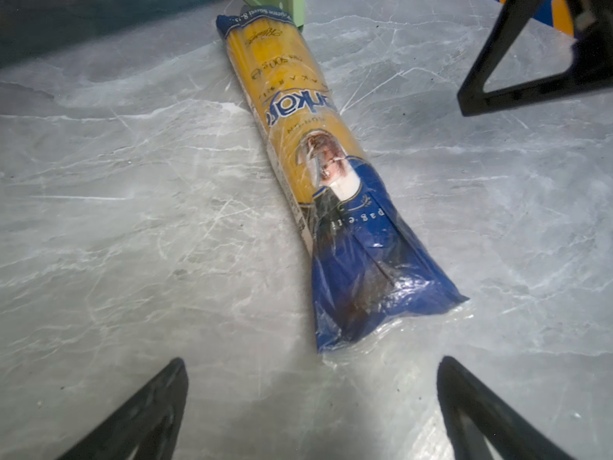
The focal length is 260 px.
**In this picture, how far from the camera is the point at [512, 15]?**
~109 millimeters

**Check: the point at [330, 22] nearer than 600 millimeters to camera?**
Yes

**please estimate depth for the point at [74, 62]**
~244 millimeters

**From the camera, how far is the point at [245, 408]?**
~135 millimeters

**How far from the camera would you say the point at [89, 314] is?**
~152 millimeters

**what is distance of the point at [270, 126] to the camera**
~186 millimeters

